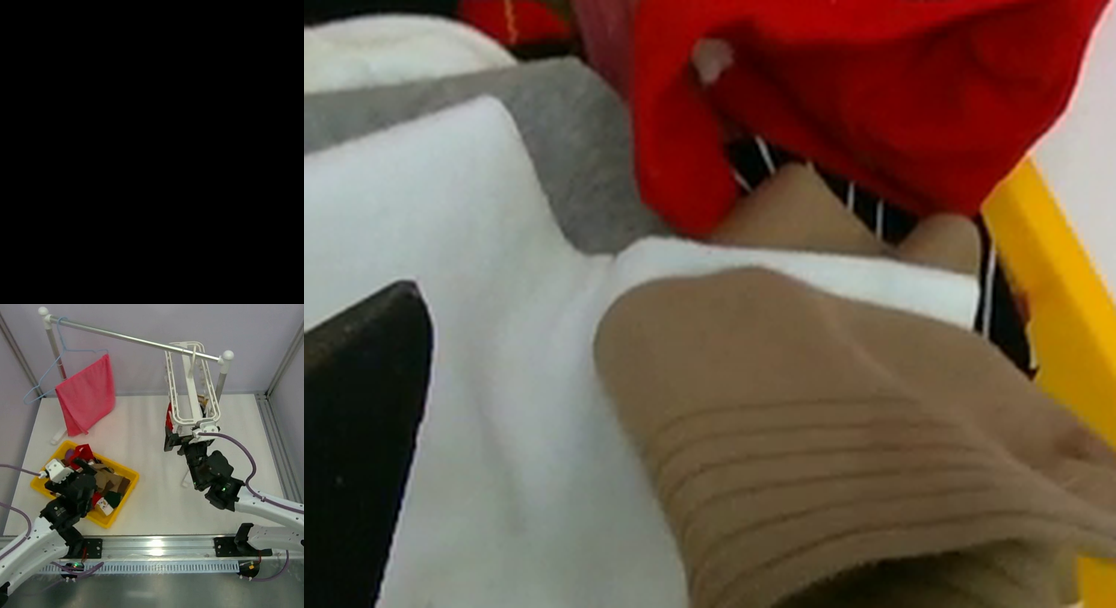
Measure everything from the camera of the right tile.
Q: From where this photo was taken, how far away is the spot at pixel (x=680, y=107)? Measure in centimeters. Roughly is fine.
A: 25 cm
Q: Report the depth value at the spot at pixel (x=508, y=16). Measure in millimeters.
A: 296 mm
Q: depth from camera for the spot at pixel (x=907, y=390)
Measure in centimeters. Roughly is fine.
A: 21 cm
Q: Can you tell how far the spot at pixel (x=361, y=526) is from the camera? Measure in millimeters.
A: 132 mm
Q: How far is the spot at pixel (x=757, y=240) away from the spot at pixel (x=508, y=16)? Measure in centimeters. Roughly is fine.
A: 10 cm
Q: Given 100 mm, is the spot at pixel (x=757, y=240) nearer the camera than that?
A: No
